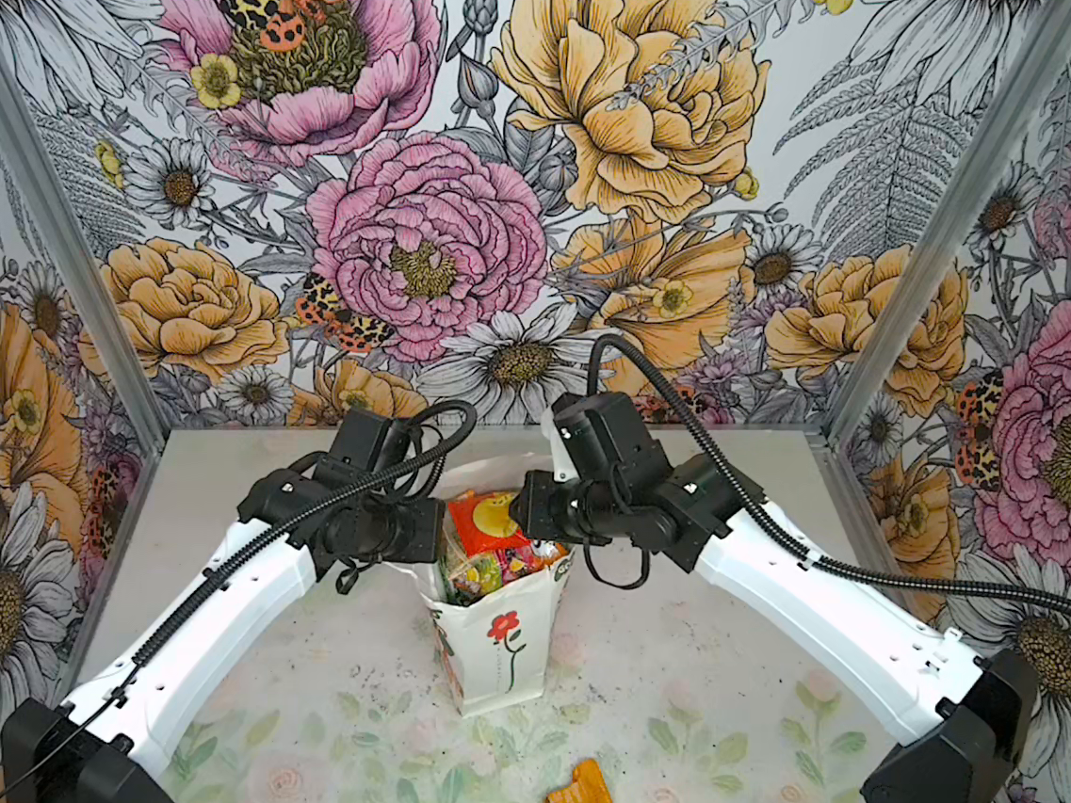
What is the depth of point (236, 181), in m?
0.93
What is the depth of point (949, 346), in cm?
100.4
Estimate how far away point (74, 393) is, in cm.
101.5
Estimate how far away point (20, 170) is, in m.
0.87
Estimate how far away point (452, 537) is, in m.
0.81
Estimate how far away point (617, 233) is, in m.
1.00
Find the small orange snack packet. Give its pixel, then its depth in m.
(587, 797), 0.838 m
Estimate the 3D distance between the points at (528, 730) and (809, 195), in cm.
79.7
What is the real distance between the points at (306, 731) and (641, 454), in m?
0.57
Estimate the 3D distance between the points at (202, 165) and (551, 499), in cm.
64.0
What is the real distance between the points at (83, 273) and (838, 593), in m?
1.00
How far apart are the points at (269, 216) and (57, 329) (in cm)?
32.6
